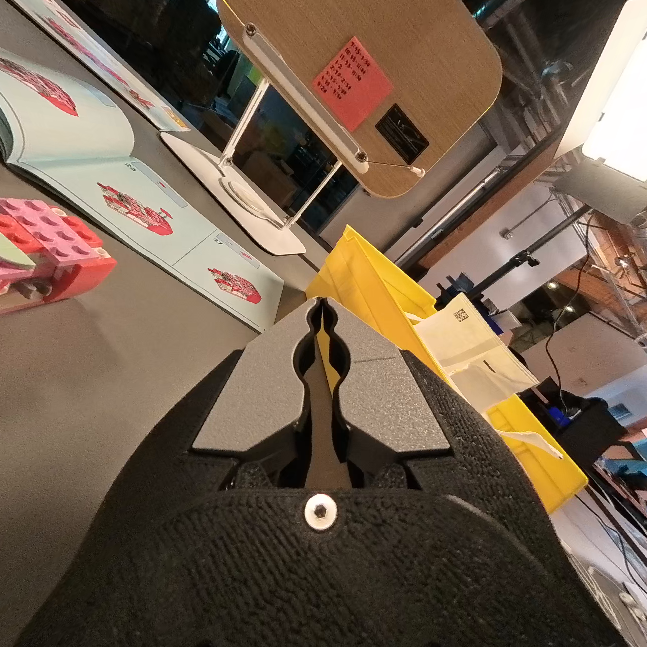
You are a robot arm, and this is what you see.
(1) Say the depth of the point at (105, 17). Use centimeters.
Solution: about 270.5 cm
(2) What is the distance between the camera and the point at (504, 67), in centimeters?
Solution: about 268.3 cm
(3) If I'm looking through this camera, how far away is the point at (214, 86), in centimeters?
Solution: about 329.3 cm
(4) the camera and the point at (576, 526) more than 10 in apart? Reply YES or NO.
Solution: YES
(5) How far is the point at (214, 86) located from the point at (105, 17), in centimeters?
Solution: about 104.4 cm
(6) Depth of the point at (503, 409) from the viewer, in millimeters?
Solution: about 307 mm
